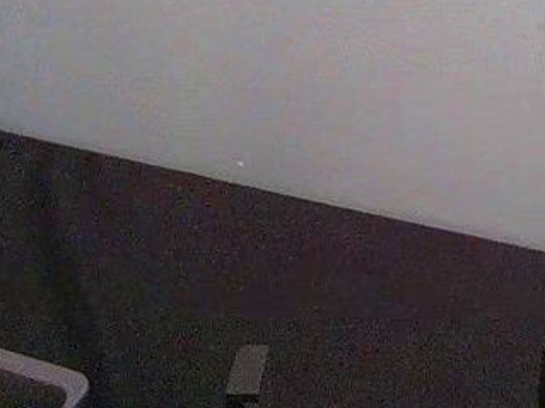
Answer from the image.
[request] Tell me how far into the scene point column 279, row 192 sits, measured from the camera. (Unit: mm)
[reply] Depth: 471 millimetres.
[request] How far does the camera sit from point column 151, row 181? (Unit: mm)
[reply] Approximately 465 millimetres.
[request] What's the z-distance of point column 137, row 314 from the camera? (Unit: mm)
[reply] That's 362 millimetres.
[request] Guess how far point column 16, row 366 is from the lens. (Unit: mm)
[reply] Maybe 162 millimetres.
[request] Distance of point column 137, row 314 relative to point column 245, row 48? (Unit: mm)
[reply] I get 173 millimetres.
